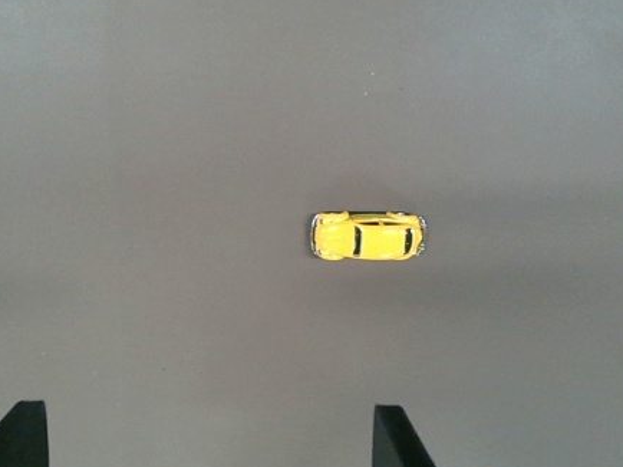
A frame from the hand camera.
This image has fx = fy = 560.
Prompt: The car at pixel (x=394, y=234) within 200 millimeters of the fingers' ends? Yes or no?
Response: no

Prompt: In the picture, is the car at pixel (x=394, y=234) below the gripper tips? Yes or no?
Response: no

